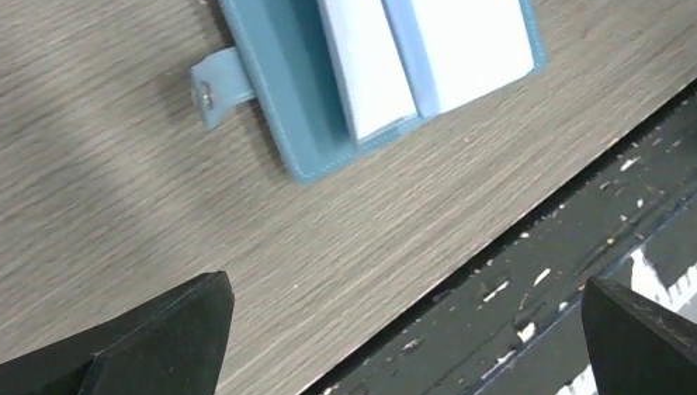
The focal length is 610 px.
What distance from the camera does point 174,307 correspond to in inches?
4.71

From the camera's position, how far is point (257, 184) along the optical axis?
0.28m

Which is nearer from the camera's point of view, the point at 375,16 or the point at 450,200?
the point at 375,16

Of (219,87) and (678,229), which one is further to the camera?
(678,229)

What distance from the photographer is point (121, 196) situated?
0.25 meters

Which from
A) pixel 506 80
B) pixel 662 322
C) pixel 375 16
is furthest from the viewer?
pixel 506 80

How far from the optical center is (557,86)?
335 millimetres

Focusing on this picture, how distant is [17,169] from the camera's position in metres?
0.24

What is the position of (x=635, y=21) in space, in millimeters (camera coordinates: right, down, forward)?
(175, -107, 353)

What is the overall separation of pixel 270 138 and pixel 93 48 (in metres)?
0.08

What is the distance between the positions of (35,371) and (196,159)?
0.592 feet

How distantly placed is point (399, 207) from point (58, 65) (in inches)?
6.23

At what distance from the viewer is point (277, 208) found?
28.0 centimetres

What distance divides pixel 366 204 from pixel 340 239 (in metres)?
0.02

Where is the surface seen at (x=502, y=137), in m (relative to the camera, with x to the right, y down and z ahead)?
(0.084, -0.033, 0.325)

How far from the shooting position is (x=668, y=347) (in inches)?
3.65

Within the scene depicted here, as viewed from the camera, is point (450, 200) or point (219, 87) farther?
point (450, 200)

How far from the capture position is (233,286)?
27.7 cm

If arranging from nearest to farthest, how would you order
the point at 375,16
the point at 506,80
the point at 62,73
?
the point at 62,73 → the point at 375,16 → the point at 506,80

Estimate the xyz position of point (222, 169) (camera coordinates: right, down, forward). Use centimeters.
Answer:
(-5.3, -1.2, 26.8)

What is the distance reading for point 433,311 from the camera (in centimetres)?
32.0

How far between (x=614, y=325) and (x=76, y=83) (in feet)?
0.69

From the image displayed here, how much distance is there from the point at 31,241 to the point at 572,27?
0.940ft
